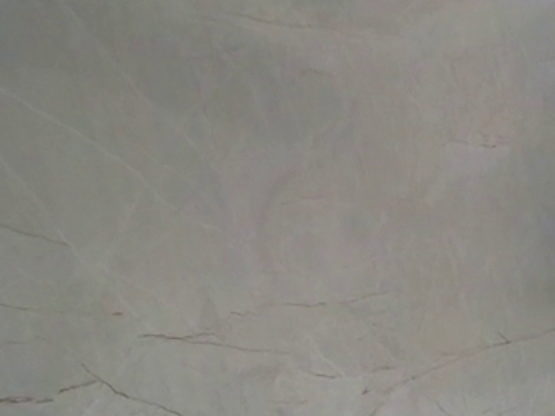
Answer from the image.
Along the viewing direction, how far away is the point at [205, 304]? Maybe 18.3 cm.
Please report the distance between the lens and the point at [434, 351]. Close to 23.2 cm.
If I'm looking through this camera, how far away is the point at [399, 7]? Roughly 22.7 cm from the viewpoint.
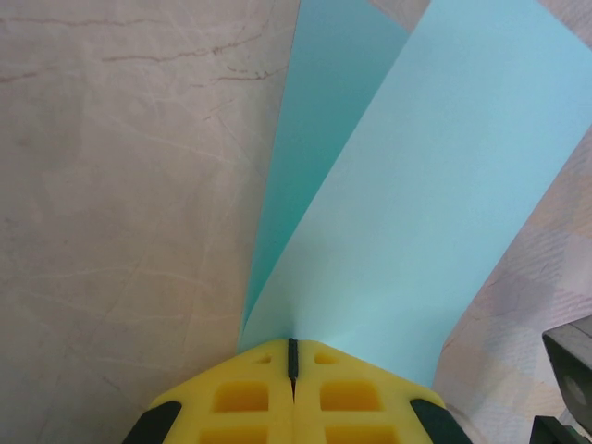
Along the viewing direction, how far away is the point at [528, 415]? Maybe 31.0 cm.
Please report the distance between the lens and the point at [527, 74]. Close to 14.0 cm.
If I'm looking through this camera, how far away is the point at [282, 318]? Roughly 9.0 cm from the viewpoint.
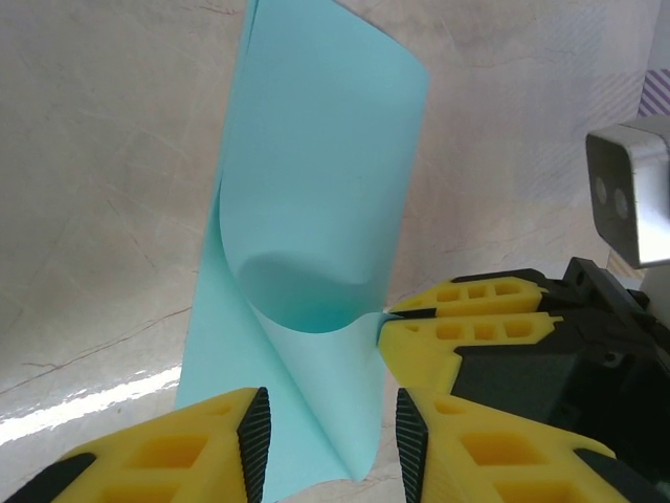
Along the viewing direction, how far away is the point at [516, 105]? Maybe 25.3 cm.
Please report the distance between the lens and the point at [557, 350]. Close to 13.0 cm.
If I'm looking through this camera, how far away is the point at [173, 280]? Roughly 12.2 cm from the viewpoint.
